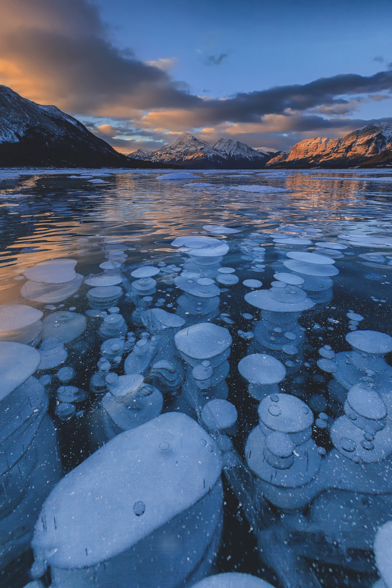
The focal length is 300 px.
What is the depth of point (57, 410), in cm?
160.6
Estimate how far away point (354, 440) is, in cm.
154.0
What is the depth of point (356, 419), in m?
1.588
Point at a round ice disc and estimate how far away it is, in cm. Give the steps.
Position in the image: (52, 272)
Edges: (23, 274), (74, 269)
Size in the image = √((74 − 23)² + (274 − 269)²) = 51 px
True size ≈ 42.0 cm
Distance = focal length × true size / size in the image = 300 × 42.0 / 51 = 247.1 cm
